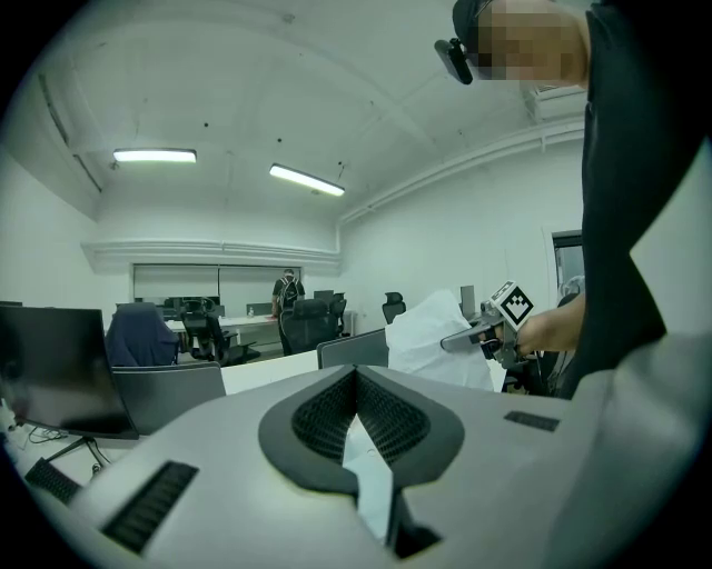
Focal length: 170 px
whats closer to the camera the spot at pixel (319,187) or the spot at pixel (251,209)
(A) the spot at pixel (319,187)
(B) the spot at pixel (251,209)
(A) the spot at pixel (319,187)
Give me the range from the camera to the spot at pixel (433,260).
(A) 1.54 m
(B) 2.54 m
(B) 2.54 m
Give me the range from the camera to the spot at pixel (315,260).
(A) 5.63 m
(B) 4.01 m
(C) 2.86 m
(B) 4.01 m
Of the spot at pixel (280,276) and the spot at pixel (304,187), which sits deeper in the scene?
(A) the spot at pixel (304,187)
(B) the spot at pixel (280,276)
(B) the spot at pixel (280,276)
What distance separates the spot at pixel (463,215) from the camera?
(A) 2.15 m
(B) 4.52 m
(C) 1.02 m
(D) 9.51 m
(A) 2.15 m
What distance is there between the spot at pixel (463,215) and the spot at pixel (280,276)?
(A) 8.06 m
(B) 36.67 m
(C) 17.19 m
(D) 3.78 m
(D) 3.78 m
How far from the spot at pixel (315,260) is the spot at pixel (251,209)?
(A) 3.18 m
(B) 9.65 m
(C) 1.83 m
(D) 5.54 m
(C) 1.83 m
